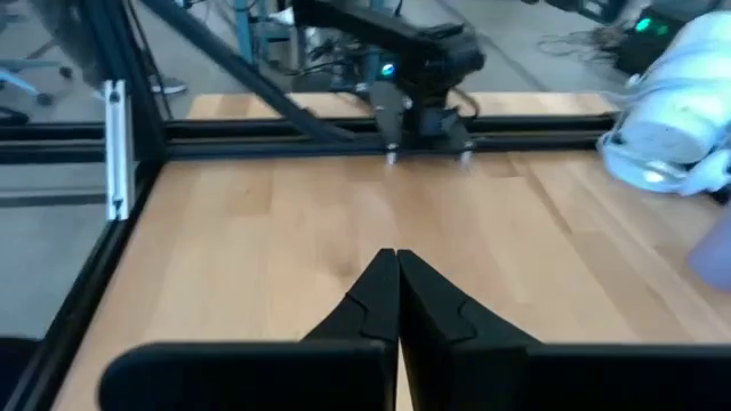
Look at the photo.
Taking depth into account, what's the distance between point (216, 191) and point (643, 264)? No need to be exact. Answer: ~0.48 m
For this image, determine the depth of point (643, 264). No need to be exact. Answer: ~0.39 m
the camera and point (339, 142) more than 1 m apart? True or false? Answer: False
